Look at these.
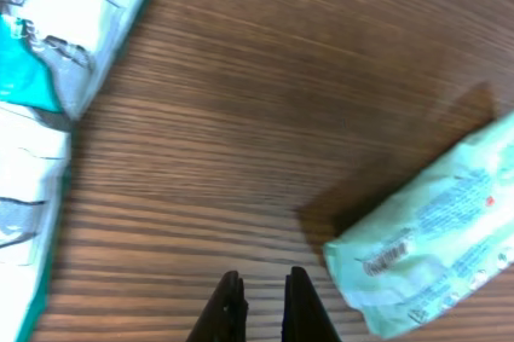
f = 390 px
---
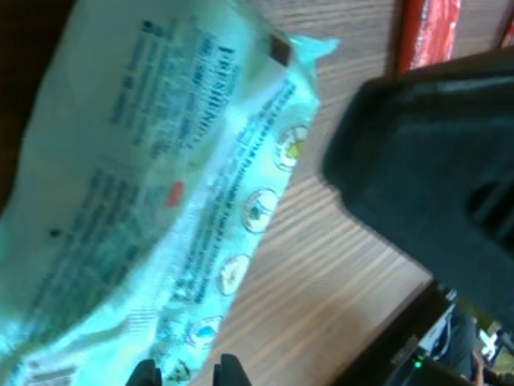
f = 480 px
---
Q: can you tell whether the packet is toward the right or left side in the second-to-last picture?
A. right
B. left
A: A.
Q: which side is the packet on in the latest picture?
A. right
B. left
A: B.
